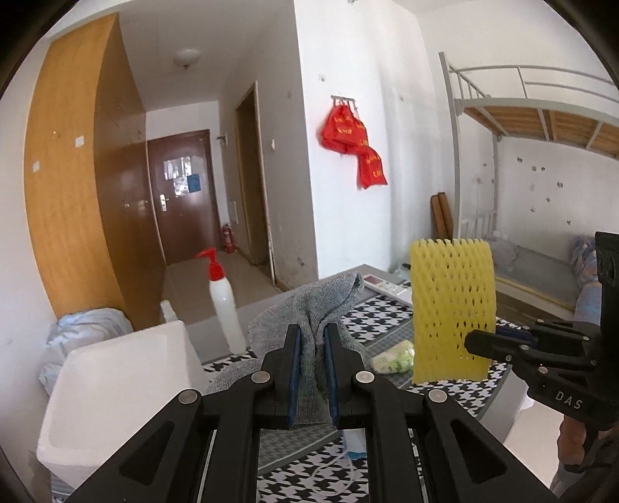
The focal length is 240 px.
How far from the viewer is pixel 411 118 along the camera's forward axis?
1.636 m

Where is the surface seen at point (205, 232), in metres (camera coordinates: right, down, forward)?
(-1.683, -0.584, 3.499)

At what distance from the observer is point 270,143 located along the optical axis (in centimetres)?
169.8

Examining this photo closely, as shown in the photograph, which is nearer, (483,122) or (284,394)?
(284,394)

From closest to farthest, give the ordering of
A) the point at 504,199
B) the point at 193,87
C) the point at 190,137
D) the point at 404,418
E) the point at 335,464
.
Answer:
the point at 404,418 → the point at 335,464 → the point at 504,199 → the point at 193,87 → the point at 190,137

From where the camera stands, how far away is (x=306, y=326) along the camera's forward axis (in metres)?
0.115

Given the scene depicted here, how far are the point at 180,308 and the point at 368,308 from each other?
211.5 cm

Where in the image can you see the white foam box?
(116, 372)

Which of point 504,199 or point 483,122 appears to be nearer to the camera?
point 483,122

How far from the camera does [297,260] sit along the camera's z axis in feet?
6.003

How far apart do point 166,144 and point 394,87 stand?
3.169m

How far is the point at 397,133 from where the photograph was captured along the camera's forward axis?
5.266 feet

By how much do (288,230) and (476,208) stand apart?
178.6 centimetres

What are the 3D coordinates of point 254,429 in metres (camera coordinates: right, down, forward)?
(-0.018, 0.051, 0.062)

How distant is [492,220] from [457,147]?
0.986 metres

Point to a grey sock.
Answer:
(310, 310)

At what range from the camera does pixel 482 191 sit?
172.7 centimetres

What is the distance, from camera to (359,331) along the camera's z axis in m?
0.444

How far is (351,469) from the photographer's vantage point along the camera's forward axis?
0.197 metres
